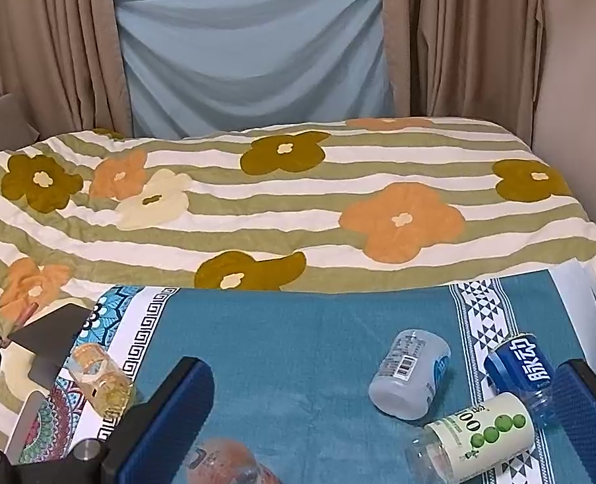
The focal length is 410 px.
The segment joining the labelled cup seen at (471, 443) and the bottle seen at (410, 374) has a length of 8.6 cm.
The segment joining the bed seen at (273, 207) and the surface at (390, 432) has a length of 72.8 cm.
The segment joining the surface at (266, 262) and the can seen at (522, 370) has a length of 60.9 cm.
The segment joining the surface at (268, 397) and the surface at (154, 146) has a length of 114.6 cm.
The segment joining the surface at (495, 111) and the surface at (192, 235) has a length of 120.2 cm.
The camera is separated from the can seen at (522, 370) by 31.7 cm.
